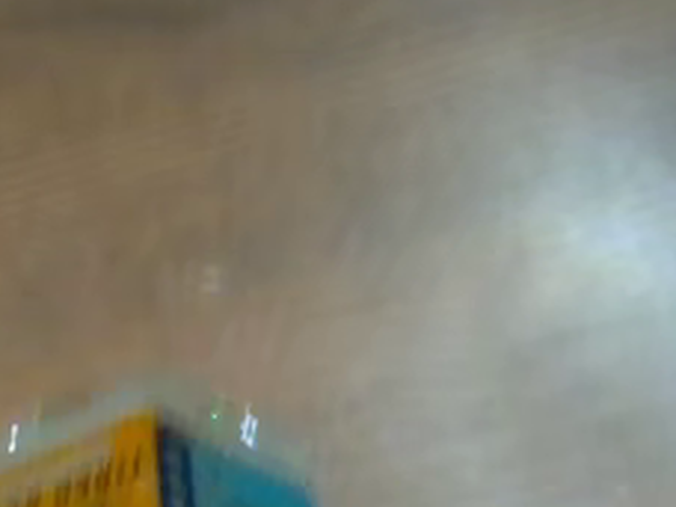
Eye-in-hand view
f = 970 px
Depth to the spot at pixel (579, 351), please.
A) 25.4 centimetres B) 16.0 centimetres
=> A
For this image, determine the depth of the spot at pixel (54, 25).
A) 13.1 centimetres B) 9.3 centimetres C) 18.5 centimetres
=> C
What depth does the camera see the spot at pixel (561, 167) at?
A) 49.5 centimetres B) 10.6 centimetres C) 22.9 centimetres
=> C
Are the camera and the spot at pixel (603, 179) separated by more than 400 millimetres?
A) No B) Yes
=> A
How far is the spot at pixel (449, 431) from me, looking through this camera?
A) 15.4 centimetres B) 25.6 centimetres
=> B
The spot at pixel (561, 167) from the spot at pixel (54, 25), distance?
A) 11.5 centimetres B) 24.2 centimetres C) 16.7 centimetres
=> A
